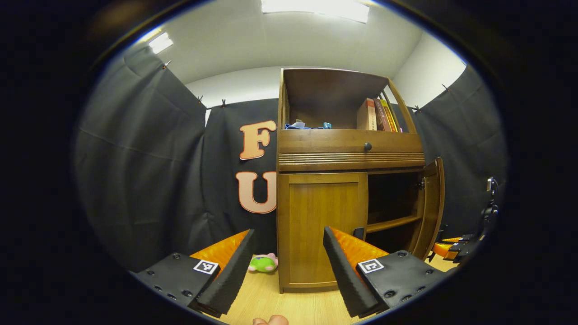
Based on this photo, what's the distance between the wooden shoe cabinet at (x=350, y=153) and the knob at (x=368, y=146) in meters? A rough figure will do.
0.07 m.

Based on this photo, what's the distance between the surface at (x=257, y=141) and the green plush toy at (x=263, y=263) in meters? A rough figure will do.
0.88 m.

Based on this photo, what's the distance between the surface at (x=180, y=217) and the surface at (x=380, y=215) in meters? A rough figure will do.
1.16 m.

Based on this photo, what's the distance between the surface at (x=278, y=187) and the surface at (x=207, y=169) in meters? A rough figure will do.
0.76 m.

